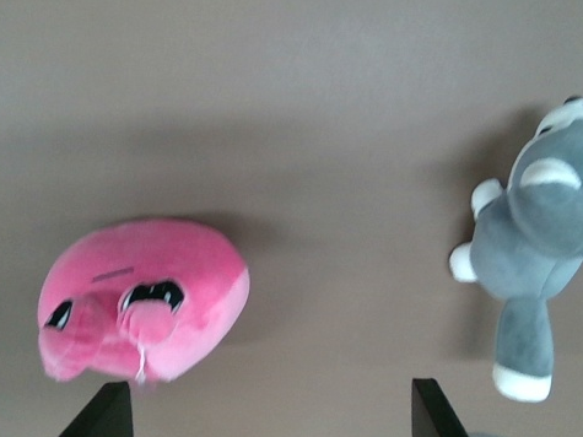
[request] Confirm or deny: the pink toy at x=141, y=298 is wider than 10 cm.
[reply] Yes.
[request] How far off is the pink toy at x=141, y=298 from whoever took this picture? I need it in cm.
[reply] About 33.6 cm.
